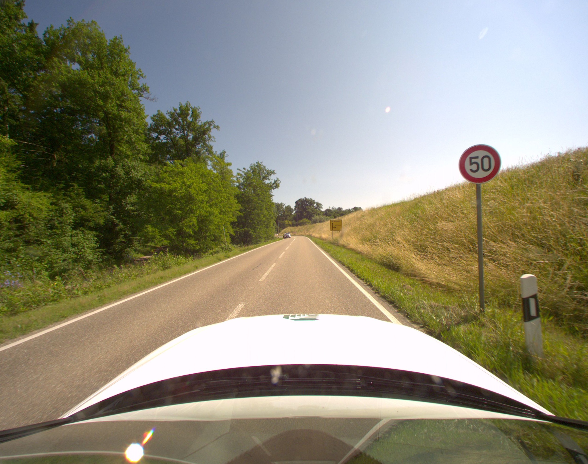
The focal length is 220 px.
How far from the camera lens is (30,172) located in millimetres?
19287

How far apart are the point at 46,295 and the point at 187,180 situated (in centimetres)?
1060

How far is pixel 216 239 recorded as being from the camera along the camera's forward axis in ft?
76.3

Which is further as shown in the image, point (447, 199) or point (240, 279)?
point (447, 199)

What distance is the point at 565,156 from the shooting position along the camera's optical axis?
29.3ft

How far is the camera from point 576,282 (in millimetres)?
3915

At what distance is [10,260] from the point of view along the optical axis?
12.4 meters

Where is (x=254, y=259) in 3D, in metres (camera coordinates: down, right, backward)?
(1.56, -2.37, -12.03)

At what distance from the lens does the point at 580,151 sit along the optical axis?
28.0ft

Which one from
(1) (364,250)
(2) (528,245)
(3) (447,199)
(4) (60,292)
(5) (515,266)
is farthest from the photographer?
(1) (364,250)

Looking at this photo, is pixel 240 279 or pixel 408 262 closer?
pixel 240 279

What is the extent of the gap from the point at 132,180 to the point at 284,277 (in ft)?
74.9

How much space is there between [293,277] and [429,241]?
218 inches

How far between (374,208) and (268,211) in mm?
21140

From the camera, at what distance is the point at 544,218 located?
4716mm

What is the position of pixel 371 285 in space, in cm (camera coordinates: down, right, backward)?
(144, 199, -592)

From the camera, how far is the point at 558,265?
4335 mm

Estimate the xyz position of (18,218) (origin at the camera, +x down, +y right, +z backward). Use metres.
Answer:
(-0.75, -16.97, -13.34)

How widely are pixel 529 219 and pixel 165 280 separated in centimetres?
1081

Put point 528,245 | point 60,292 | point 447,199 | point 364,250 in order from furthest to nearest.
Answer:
point 364,250
point 447,199
point 60,292
point 528,245

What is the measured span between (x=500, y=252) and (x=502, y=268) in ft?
2.90

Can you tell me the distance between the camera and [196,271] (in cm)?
872

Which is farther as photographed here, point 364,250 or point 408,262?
point 364,250
